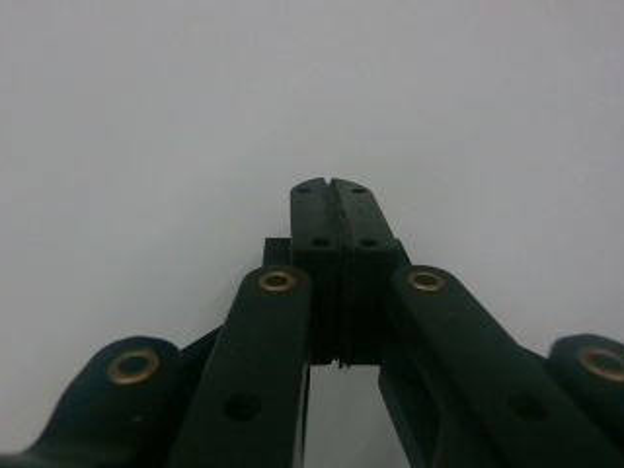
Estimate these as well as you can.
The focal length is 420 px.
estimated depth of pixel (x=4, y=238) = 13.7 centimeters
pixel (x=26, y=258) depth value = 13.3 centimeters
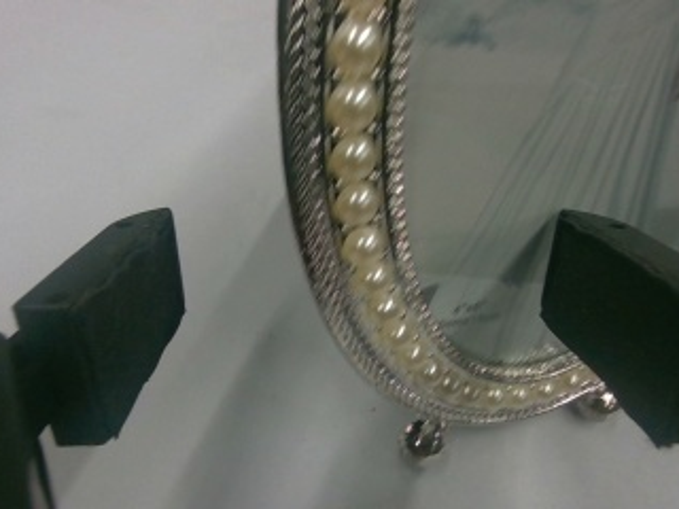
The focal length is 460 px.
estimated depth of pixel (x=96, y=90) = 19.5 centimeters
pixel (x=531, y=75) depth value = 8.9 centimeters
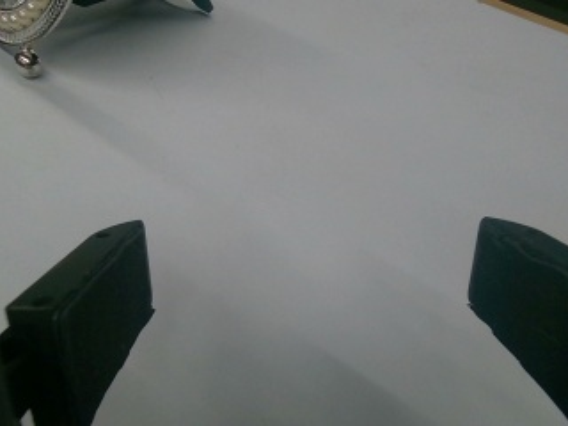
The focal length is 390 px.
estimated depth of pixel (x=229, y=286) = 13.5 centimeters
pixel (x=59, y=66) depth value = 19.8 centimeters
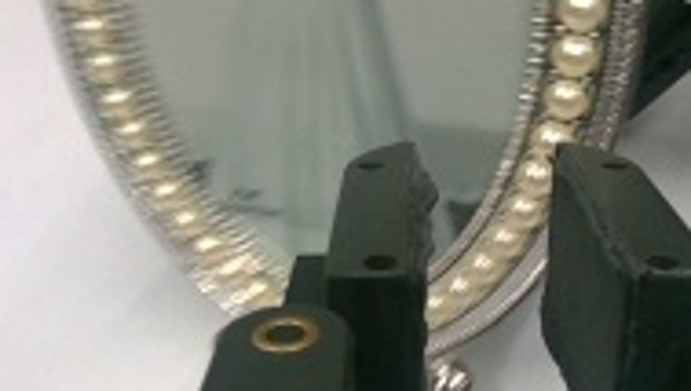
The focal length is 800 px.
estimated depth of pixel (x=674, y=338) = 7.6 centimeters
pixel (x=53, y=378) depth value = 21.6 centimeters
